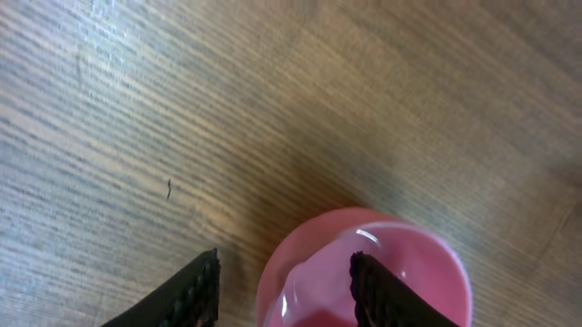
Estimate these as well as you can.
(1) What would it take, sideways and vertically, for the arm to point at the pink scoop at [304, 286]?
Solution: right by 0.6 centimetres / down by 2.1 centimetres
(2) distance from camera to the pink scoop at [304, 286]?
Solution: approx. 11.4 centimetres
